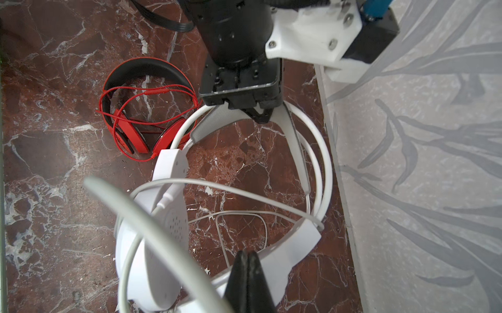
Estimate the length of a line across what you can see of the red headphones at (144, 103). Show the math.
True size ≈ 18.9 cm
Opposite edges: (115, 142), (173, 65)
Size in pixels = √((173 - 115)² + (142 - 65)²) = 96 px
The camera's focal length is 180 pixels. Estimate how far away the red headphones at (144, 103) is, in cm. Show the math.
Distance from the camera = focal length · true size / size in pixels = 180 · 18.9 / 96 = 35.4 cm
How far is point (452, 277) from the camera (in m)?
0.341
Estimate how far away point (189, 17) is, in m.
0.126
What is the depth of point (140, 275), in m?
0.119
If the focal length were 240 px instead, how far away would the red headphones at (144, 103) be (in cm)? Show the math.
Distance from the camera = focal length · true size / size in pixels = 240 · 18.9 / 96 = 47.2 cm
